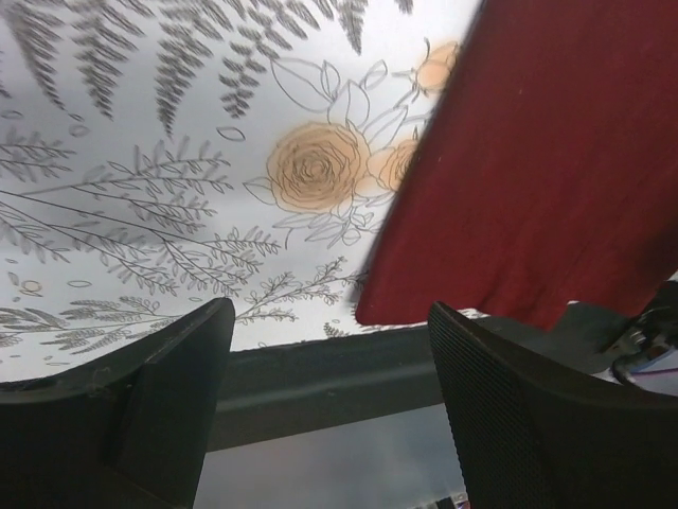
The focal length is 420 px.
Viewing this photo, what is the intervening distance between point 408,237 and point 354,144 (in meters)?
0.056

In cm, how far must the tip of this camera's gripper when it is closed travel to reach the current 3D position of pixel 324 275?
5.6

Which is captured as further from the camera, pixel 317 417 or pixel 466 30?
pixel 317 417

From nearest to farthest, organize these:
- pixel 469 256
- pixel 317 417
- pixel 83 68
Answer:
pixel 83 68 → pixel 469 256 → pixel 317 417

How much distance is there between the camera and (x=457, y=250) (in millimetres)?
212

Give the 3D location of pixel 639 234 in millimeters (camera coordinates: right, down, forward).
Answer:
(189, -14, 252)

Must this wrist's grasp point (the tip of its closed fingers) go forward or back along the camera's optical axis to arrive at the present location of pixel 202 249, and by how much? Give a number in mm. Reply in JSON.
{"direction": "forward", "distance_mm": 23}

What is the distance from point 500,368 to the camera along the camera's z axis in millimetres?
85

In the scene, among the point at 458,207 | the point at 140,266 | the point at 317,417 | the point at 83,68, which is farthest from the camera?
the point at 317,417

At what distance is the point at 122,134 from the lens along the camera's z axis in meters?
0.131

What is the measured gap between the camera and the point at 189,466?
10.8 cm

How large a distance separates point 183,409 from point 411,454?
15.94 inches

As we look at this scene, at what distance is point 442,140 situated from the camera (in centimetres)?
16.3

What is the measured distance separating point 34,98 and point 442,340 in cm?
13.9

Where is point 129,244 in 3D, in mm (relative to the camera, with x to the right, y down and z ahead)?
(-78, -5, 160)

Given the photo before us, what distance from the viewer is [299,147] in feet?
0.498

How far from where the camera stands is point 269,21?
120mm

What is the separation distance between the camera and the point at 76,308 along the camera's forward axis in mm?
175

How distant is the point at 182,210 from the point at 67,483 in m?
0.108

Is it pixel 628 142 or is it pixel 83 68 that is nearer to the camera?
pixel 83 68

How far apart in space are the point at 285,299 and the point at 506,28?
0.146 metres

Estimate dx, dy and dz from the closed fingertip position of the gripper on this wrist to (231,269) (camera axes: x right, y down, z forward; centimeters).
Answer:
(-4.3, -1.3, 3.6)

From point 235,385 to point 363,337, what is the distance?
0.084m

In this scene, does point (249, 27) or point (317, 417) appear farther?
point (317, 417)

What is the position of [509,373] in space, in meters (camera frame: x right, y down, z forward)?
(0.035, 0.023, 0.082)

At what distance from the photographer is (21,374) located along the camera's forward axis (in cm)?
19.4

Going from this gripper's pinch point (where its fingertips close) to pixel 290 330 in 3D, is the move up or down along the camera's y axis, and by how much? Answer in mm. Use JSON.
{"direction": "down", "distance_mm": 22}
